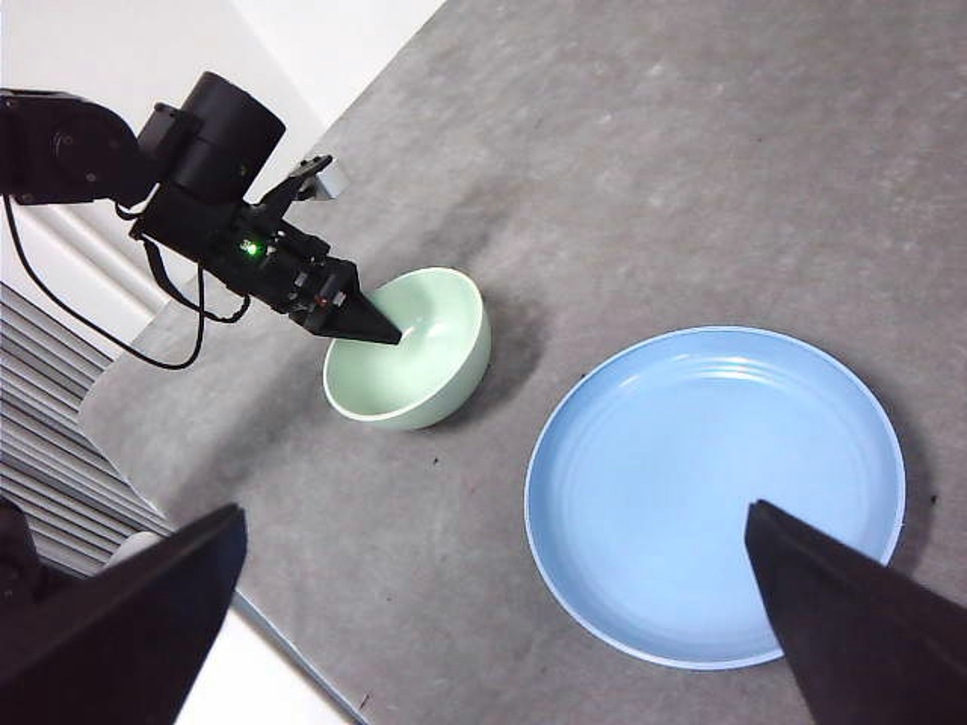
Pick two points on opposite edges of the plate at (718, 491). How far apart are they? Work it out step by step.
Real span ≈ 19.5 cm
Opposite edges: (570, 614), (849, 371)
Apparent span = √((849 − 570)² + (614 − 371)²) = 370 px
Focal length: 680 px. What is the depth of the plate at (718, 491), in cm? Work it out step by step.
Depth = focal length × real span ÷ apparent span = 680 × 19.5 ÷ 370 = 35.8 cm
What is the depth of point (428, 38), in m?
0.908
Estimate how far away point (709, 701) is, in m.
0.329
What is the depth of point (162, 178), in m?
0.429
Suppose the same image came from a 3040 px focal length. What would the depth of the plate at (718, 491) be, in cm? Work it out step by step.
Depth = focal length × real span ÷ apparent span = 3040 × 19.5 ÷ 370 = 160.2 cm
